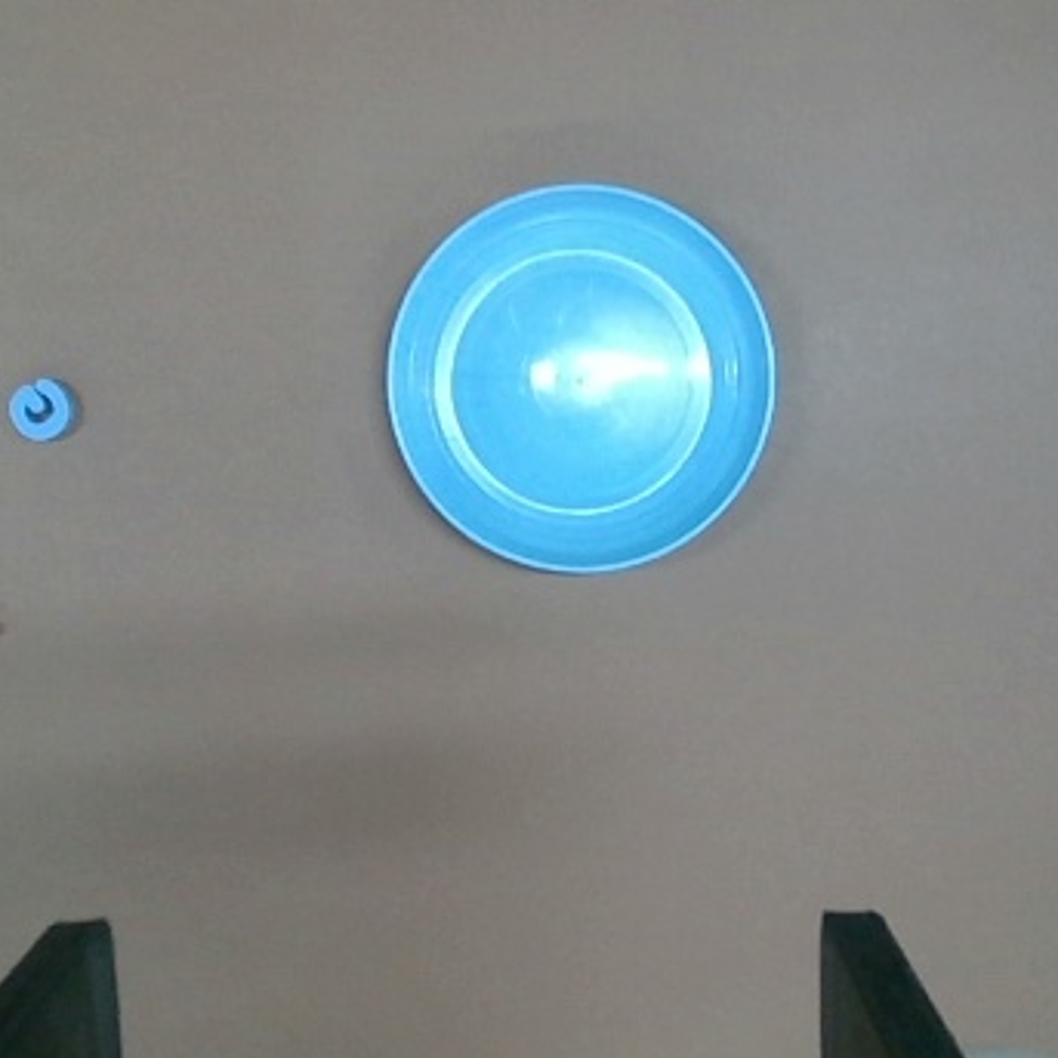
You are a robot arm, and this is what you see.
<question>Tell me how far into the scene the blue plate sits, measured from the camera. In cm, please.</question>
<answer>It's 63 cm away.</answer>
<question>The blue plate: how wide? In cm, please.</question>
<answer>20 cm</answer>
